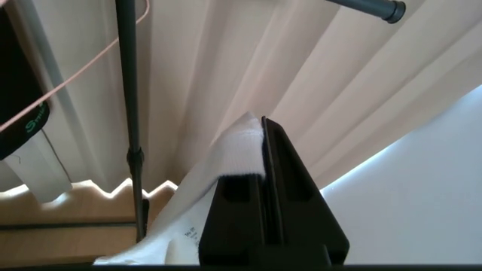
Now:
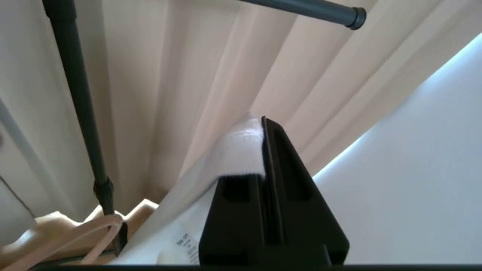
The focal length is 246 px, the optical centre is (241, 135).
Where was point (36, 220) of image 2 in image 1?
[72, 184]
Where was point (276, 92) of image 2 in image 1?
[307, 88]
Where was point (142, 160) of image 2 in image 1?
[170, 142]
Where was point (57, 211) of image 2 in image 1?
[90, 180]
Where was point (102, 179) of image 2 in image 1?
[135, 147]
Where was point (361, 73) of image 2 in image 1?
[398, 77]
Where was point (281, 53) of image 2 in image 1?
[316, 49]
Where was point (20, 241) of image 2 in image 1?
[57, 201]
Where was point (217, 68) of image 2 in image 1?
[251, 58]
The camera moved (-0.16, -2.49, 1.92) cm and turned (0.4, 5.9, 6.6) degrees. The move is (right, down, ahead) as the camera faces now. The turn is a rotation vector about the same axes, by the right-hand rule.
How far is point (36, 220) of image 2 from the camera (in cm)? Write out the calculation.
In image 1: (72, 184)
Lens distortion: small
With the camera's turn undone = (72, 184) rotated by (-0.4, -5.9, -6.6) degrees = (39, 212)
Shift in y = 212 - 220 = -8 px, too small to triangulate
Estimated depth ~ 99.3 cm
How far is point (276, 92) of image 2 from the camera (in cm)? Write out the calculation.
In image 1: (307, 88)
Lens distortion: small
With the camera's turn undone = (307, 88) rotated by (-0.4, -5.9, -6.6) degrees = (275, 85)
Shift in y = 85 - 92 = -7 px, too small to triangulate
Estimated depth ~ 74.0 cm
